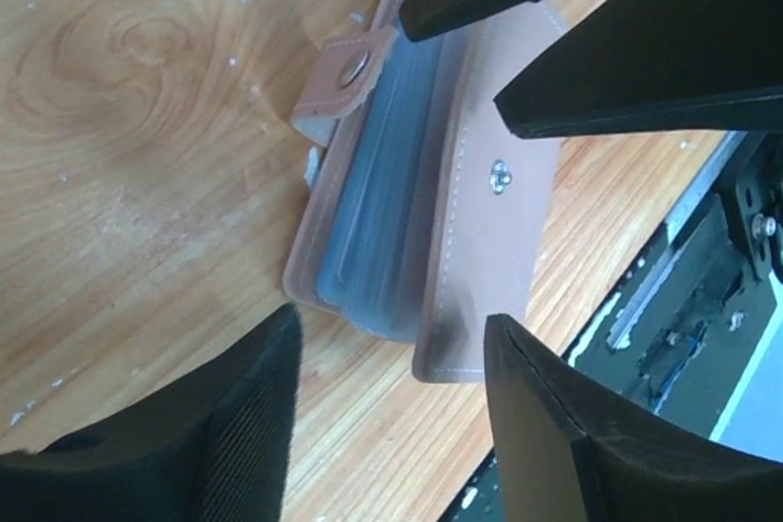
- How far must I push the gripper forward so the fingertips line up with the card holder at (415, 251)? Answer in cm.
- 2 cm
